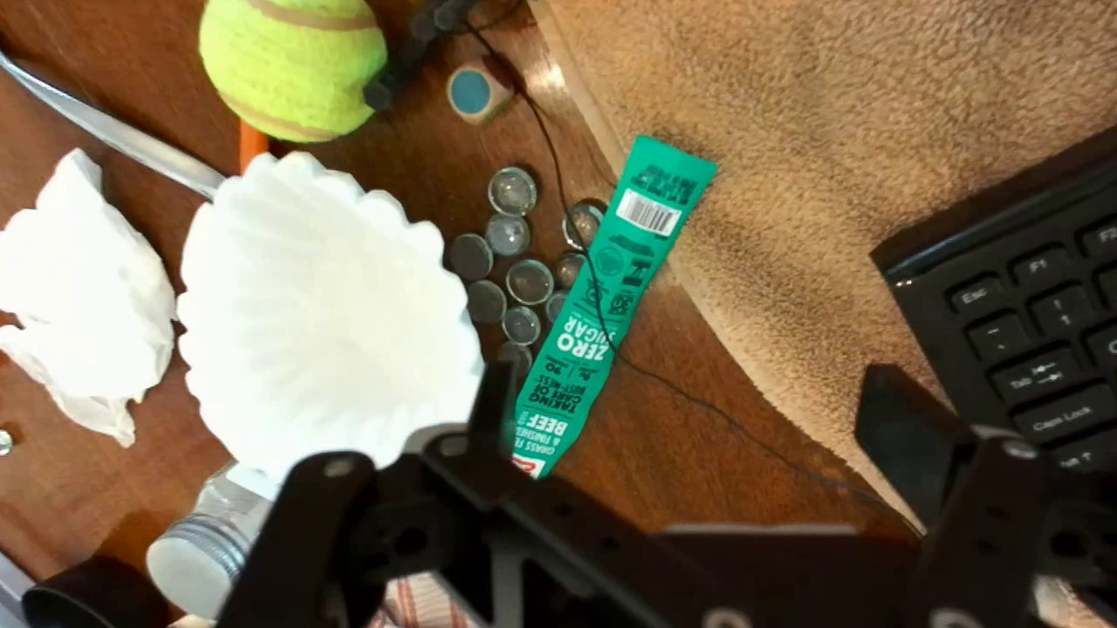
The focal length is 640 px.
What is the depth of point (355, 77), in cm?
23.1
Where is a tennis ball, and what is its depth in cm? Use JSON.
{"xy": [292, 61], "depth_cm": 21.8}
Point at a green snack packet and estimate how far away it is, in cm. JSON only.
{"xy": [610, 288], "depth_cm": 25.0}
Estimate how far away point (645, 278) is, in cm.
25.1
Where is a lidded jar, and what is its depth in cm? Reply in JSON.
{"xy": [196, 558], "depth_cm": 24.8}
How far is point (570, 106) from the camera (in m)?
0.253
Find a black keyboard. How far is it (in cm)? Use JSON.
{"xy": [1038, 340], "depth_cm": 20.6}
